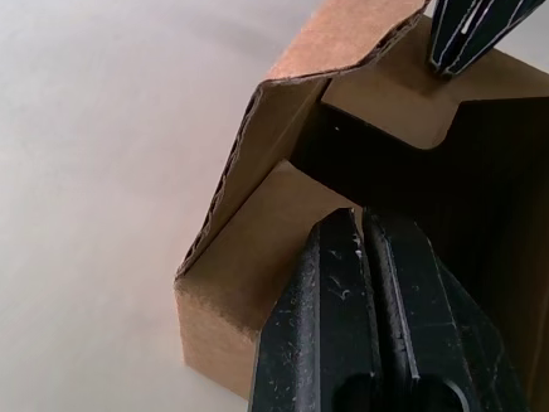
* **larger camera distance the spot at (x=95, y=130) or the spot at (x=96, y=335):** The spot at (x=95, y=130)
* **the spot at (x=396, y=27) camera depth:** 6.6 cm
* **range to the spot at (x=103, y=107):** 17.1 cm
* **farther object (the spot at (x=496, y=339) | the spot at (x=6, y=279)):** The spot at (x=6, y=279)
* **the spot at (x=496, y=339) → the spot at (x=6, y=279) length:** 12.6 cm
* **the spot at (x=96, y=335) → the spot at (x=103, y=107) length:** 7.8 cm
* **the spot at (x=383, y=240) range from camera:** 7.6 cm
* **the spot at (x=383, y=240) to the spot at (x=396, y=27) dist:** 3.1 cm
